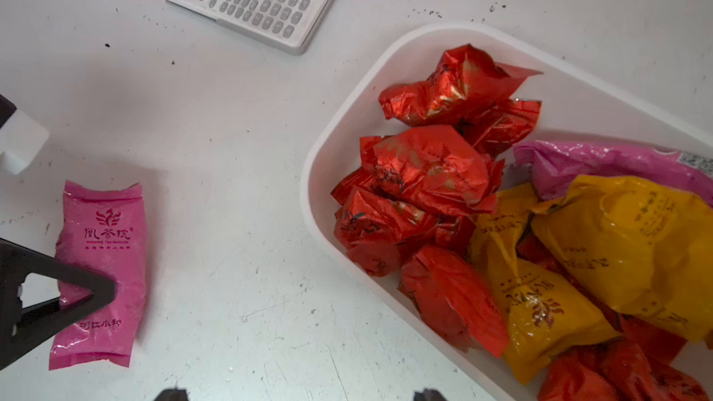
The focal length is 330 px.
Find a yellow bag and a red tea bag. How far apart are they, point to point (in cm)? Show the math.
Yellow bag: pixel (636, 236), depth ≈ 14.9 cm
Red tea bag: pixel (468, 82), depth ≈ 18.7 cm
Difference in the image plane ≈ 9.8 cm
Depth difference = 18.7 − 14.9 = 3.8 cm
Distance = √(difference in the image plane² + depth difference²) = √(9.8² + 3.8²) = 10.5 cm
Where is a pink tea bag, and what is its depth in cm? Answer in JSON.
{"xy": [100, 244], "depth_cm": 26.2}
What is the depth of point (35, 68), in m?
0.368
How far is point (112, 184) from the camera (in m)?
0.313
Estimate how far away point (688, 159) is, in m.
0.170
